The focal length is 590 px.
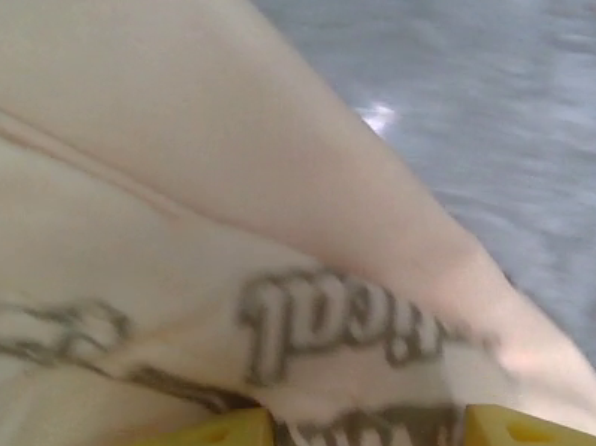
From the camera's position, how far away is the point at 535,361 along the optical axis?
115mm

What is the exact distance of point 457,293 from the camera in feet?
0.343

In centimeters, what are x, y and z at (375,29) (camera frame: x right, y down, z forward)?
(1.1, -2.8, 8.4)

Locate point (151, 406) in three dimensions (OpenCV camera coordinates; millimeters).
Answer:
(-22, 28, 93)

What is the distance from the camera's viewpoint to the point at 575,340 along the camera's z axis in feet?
0.409

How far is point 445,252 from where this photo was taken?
0.335 feet

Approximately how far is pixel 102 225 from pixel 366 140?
4.0 centimetres

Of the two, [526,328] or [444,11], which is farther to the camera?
[526,328]

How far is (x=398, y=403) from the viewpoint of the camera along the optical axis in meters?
0.100

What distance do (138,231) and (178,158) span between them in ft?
0.040

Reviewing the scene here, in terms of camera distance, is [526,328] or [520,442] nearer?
[520,442]

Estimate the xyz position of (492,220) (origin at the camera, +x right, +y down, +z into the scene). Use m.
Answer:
(0.036, -0.001, 0.104)

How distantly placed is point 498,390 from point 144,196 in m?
0.074

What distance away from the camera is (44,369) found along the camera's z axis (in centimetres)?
8.7

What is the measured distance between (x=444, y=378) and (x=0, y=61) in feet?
0.269

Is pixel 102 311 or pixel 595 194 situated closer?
pixel 102 311

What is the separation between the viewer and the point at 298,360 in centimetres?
9.5

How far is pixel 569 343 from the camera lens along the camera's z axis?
121mm

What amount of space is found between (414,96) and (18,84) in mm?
54

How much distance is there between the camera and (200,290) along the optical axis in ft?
0.293

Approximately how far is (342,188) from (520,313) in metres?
0.048
